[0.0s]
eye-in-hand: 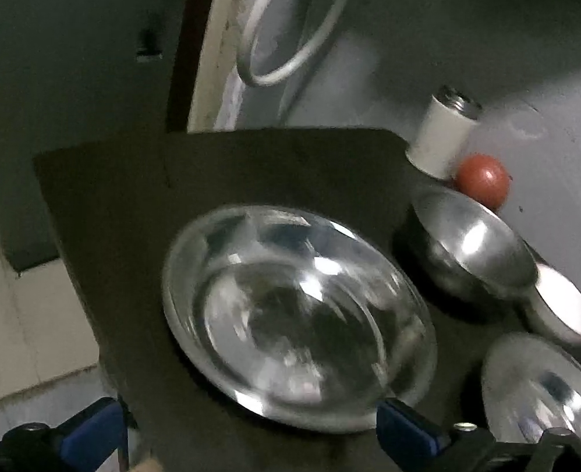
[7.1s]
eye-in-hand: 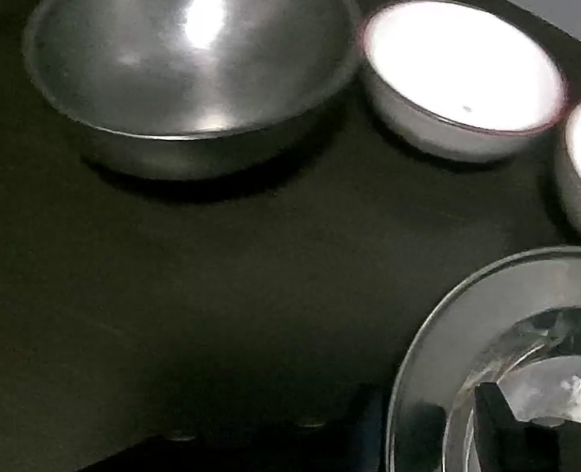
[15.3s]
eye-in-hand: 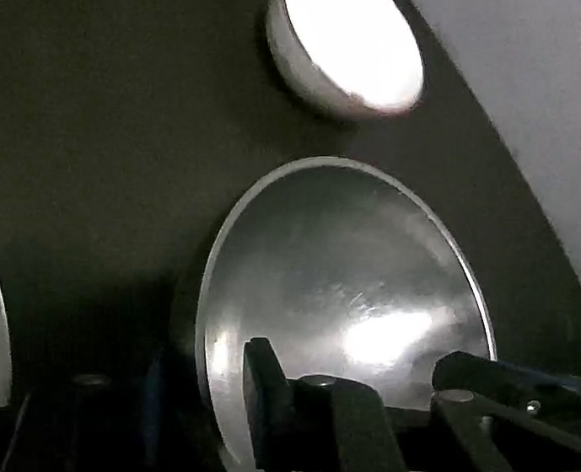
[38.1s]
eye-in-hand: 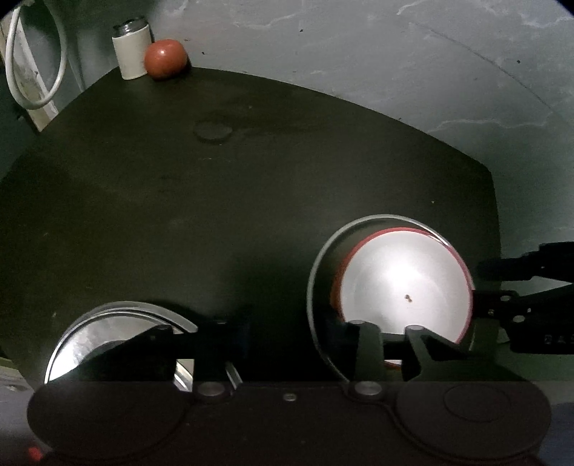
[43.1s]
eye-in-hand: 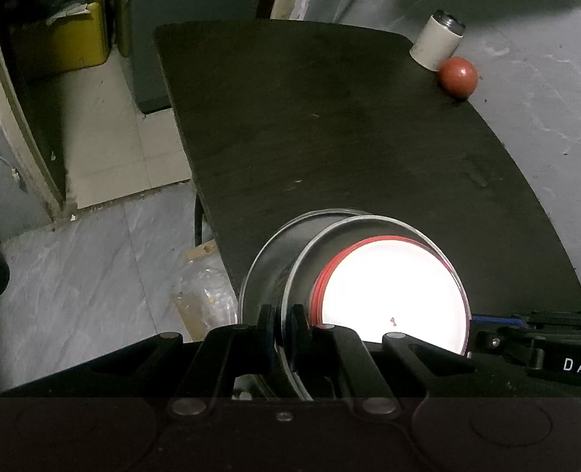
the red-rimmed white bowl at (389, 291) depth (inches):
6.5
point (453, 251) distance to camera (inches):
12.2
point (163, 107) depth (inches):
48.7
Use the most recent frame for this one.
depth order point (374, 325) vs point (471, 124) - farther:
point (471, 124)
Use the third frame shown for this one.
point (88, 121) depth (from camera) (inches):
9.3
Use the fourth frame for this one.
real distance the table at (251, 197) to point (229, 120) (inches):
4.9
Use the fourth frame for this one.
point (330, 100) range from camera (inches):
13.1
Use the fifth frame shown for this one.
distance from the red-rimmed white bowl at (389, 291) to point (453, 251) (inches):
7.4
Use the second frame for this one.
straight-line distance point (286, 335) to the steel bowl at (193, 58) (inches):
5.1
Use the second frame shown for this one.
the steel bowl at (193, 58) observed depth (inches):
9.9
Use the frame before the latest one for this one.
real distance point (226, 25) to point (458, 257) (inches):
16.1
